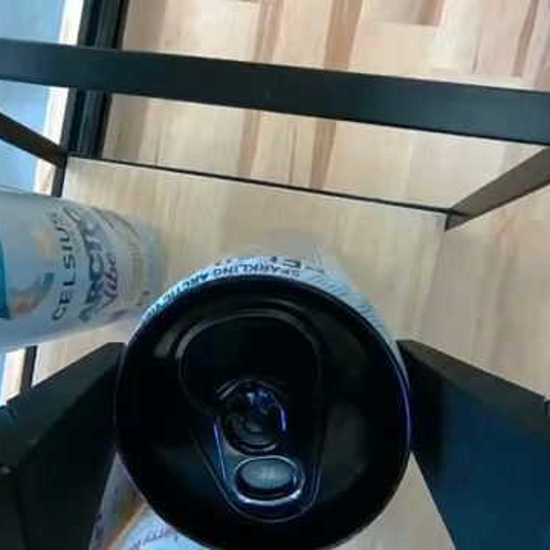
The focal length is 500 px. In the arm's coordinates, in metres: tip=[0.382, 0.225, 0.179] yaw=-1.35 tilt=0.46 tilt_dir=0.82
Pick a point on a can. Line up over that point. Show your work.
Can: pixel (263, 394)
Spot straight below the gripper: (263, 365)
Offset right in the picture ≈ 0.005 m
Offset up in the picture ≈ -0.002 m
Picture right, in the arm's axes = (cos(yaw), sin(yaw)) = (cos(-1.35), sin(-1.35)) = (0.219, -0.976)
Picture up, in the arm's axes = (-sin(yaw), cos(yaw)) = (0.976, 0.219)
Move = offset right · picture right + offset up · picture up = 0.005 · (0.219, -0.976) + (-0.002) · (0.976, 0.219) = (-0.001, -0.005) m
Target = tip + move = (0.382, 0.225) + (-0.001, -0.005) = (0.381, 0.220) m
Distance to move = √((-0.001)² + (-0.005)²) = 0.005 m
Lined up before the move (within 0.02 m)? 0.005 < 0.02, so yes
